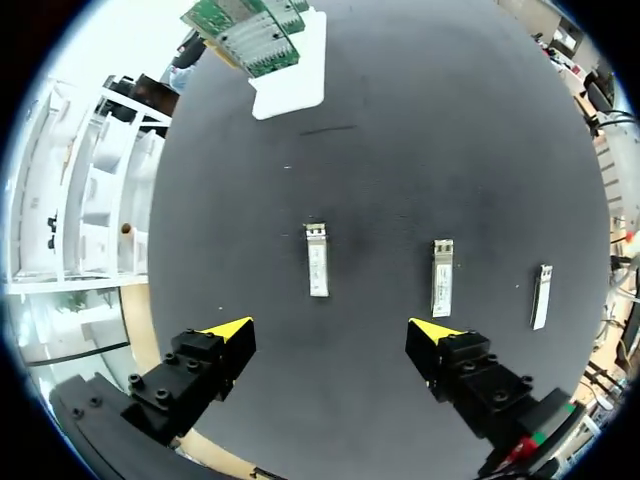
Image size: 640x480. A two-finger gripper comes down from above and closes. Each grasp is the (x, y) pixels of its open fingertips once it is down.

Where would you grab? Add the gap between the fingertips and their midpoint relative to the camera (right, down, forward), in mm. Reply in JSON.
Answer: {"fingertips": [[418, 280], [462, 278]], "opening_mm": 35, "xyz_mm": [82, 26, 138]}

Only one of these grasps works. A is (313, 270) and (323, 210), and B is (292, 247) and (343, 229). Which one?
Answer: B

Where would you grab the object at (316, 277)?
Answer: [[285, 256], [356, 255]]

